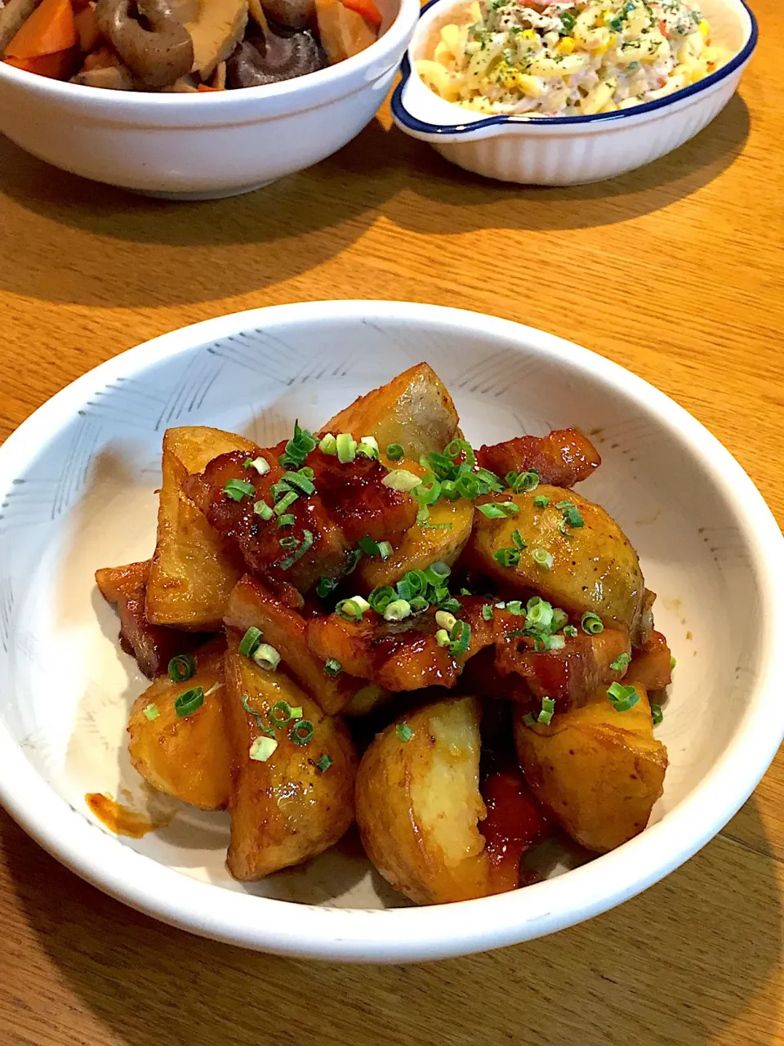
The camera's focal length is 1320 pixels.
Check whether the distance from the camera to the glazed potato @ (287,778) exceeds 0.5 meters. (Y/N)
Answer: N
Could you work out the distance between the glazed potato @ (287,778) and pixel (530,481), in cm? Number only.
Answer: 10
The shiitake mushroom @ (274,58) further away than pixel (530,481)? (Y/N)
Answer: Y
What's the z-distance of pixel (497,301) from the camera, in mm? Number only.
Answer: 520
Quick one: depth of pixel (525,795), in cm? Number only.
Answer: 32
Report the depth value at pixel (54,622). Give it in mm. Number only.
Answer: 368
